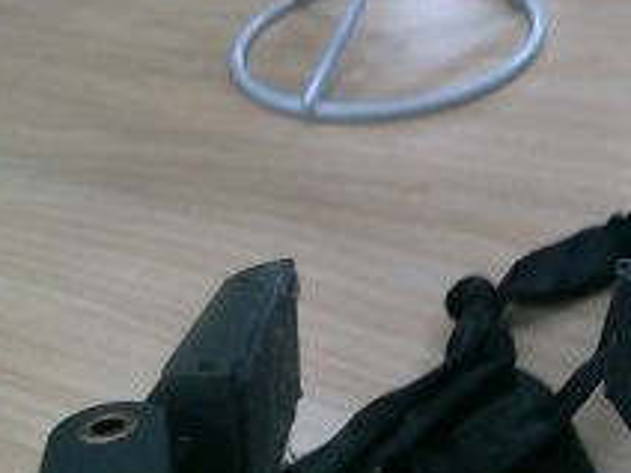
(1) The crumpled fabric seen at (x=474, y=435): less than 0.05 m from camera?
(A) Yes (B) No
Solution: (B) No
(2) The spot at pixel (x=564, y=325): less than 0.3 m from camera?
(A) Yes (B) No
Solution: (A) Yes
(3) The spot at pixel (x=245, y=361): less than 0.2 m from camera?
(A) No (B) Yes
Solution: (B) Yes
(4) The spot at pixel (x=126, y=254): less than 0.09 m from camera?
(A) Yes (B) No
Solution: (B) No
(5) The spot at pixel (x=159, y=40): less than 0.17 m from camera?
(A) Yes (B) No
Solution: (B) No
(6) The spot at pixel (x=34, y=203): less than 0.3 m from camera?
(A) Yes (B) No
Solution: (A) Yes
